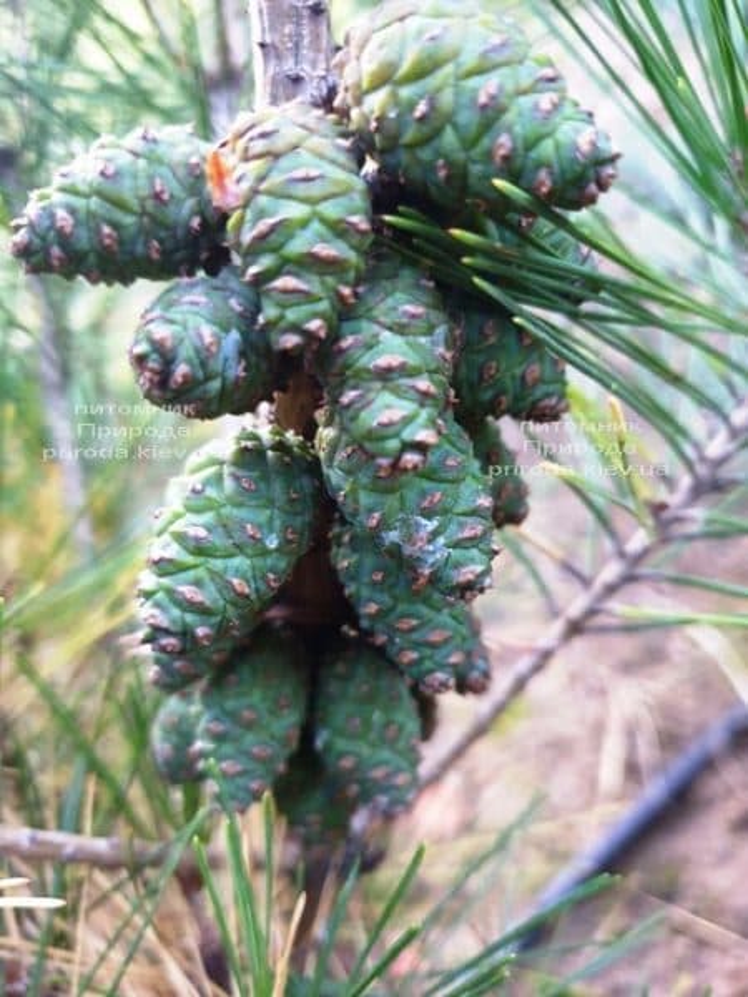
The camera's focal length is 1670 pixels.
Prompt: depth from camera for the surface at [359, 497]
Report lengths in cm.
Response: Approximately 26.5 centimetres.

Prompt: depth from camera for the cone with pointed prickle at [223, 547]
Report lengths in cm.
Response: Approximately 27.8 centimetres.

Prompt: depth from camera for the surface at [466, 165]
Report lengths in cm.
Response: Approximately 25.3 centimetres.

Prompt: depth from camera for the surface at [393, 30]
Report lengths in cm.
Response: Approximately 25.4 centimetres.

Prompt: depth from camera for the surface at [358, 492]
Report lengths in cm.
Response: Approximately 26.5 centimetres.

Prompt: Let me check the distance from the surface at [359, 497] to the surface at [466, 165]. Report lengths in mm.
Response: Approximately 54 millimetres.

